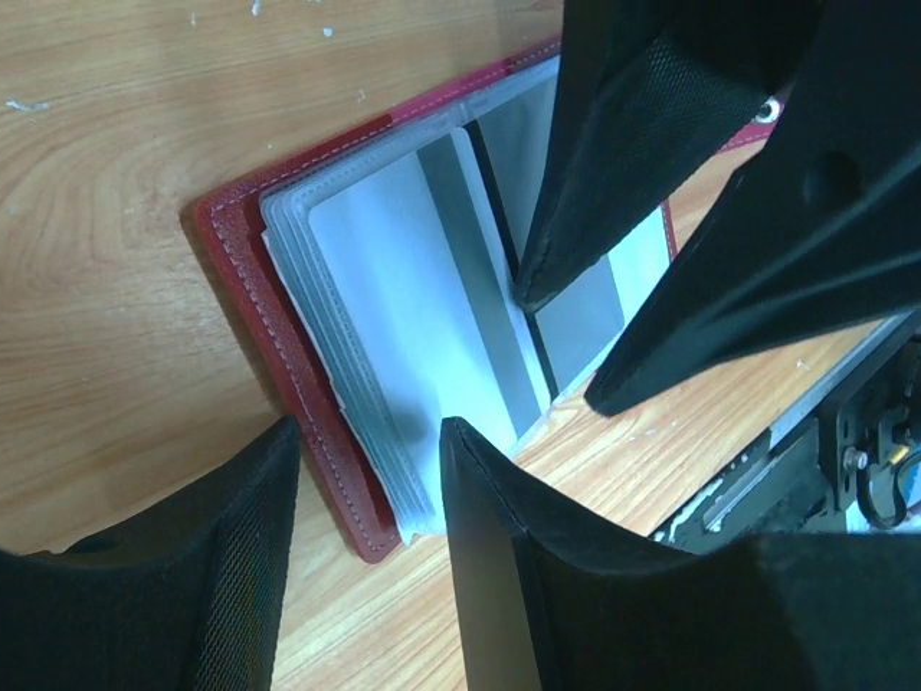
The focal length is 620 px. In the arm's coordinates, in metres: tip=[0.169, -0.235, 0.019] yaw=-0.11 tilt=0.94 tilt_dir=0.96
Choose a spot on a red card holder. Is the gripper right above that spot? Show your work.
Red card holder: at (229, 219)
Where the gripper would land: (366, 429)
Error right in the picture ≈ -0.031 m
Error up in the picture ≈ 0.047 m
Picture right, in the arm's axes = (cos(yaw), sin(yaw)) = (cos(-0.11), sin(-0.11)) = (0.994, -0.110)
Picture up, in the arm's axes = (-sin(yaw), cos(yaw)) = (0.110, 0.994)
Move = error right × picture right + error up × picture up = -0.031 × (0.994, -0.110) + 0.047 × (0.110, 0.994) = (-0.026, 0.050) m
Goal = tip + move = (0.169, -0.235) + (-0.026, 0.050) = (0.143, -0.185) m
Length of the move = √((-0.026)² + 0.050²) = 0.056 m
Lined up (within 0.02 m)? 0.056 ≥ 0.02, so no
